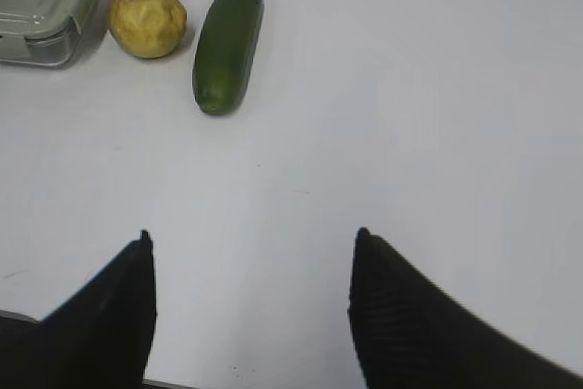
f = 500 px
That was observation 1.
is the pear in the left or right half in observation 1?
left
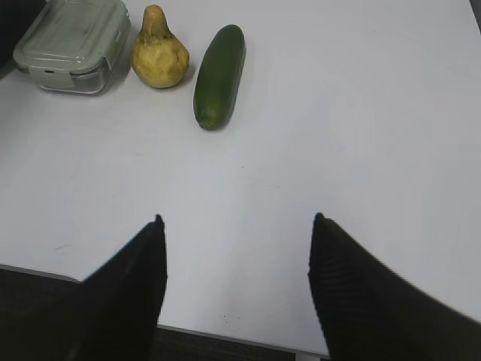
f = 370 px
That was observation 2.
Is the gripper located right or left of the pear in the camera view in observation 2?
right
